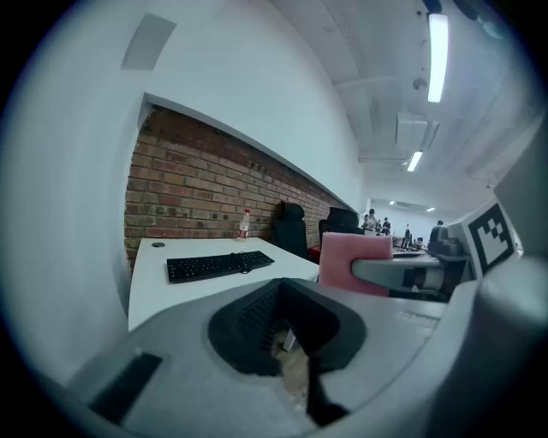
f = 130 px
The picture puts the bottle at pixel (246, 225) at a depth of 843 mm.
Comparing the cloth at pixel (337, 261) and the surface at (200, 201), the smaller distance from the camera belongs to the cloth at pixel (337, 261).
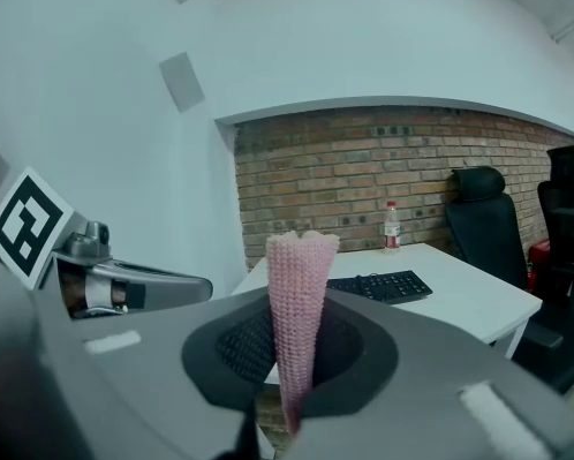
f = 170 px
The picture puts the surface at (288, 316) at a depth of 83 mm.
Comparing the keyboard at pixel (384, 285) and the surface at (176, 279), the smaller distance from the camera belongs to the surface at (176, 279).
